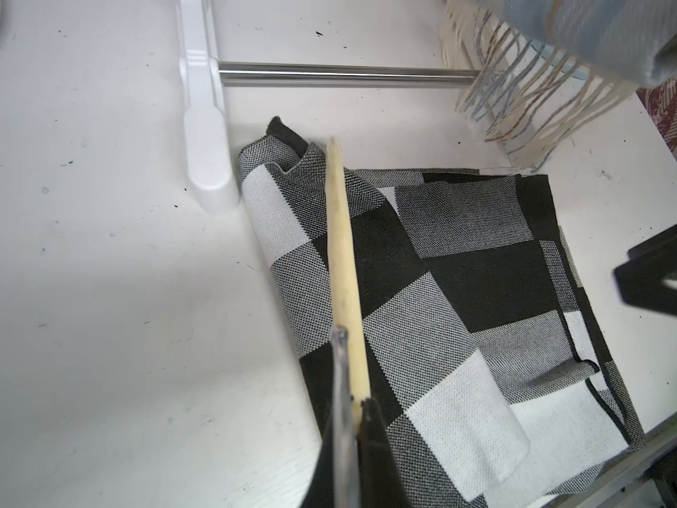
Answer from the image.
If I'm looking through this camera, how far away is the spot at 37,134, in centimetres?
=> 25.3 cm
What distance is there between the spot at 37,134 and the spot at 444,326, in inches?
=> 14.8 in
